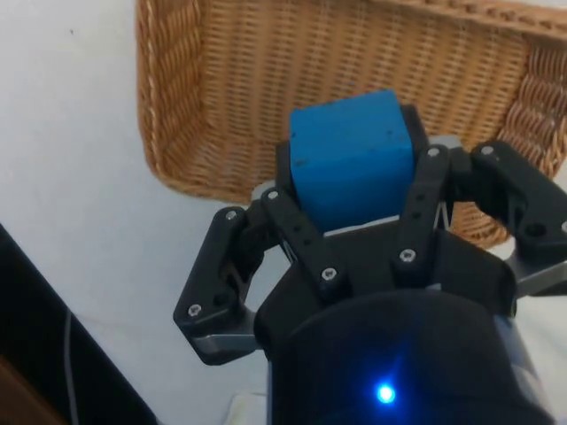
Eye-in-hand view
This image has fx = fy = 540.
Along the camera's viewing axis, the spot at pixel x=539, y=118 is 386 mm out.
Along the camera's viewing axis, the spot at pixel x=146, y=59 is 359 mm out.
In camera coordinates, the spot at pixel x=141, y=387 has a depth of 729 mm.
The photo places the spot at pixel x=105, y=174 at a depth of 505 mm.
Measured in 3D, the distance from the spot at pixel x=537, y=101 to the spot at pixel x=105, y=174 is 369 mm.
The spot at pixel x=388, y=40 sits 387 mm from the camera.
